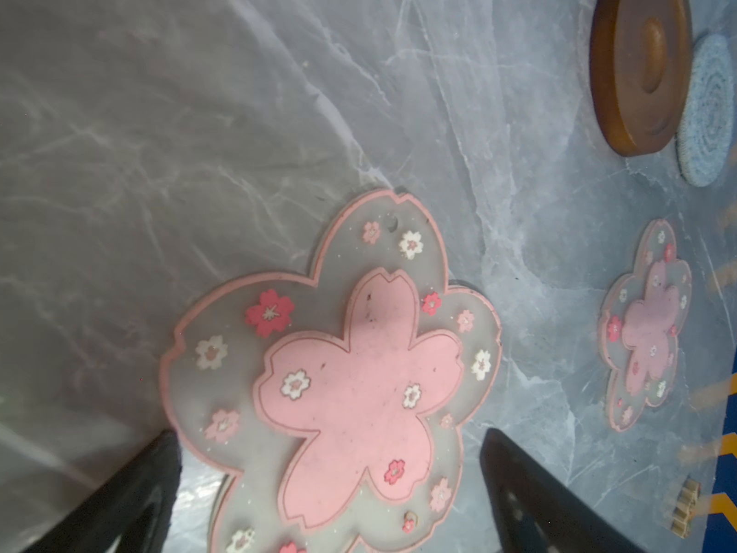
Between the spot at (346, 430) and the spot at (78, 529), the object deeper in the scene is the spot at (346, 430).
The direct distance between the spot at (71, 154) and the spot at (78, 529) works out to 3 inches.
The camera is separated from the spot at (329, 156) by 4 inches.
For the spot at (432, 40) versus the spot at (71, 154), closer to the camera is the spot at (71, 154).
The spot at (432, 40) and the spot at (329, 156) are 3 inches apart.
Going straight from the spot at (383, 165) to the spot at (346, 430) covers 4 inches.
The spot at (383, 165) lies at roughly 5 inches from the camera.
